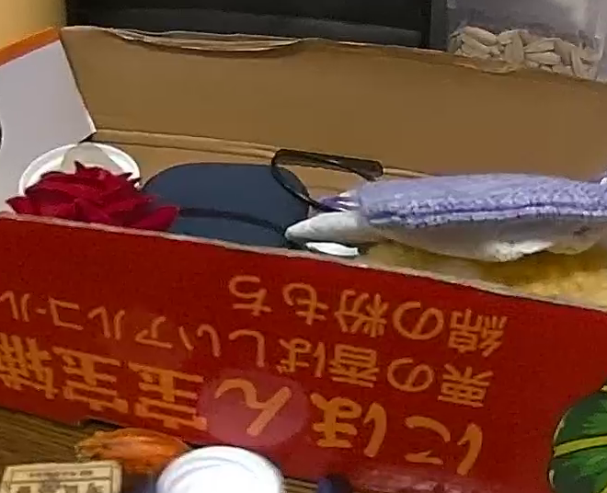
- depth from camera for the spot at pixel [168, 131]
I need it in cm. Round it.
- Approximately 38 centimeters.
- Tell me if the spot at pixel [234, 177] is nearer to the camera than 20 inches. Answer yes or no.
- yes
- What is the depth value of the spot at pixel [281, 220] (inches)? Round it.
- 10 inches, roughly.
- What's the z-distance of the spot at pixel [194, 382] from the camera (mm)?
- Estimated at 162 millimeters.
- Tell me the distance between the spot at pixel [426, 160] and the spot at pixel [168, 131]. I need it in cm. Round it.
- Around 14 centimeters.
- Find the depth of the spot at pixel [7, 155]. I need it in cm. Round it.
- Maybe 31 centimeters.
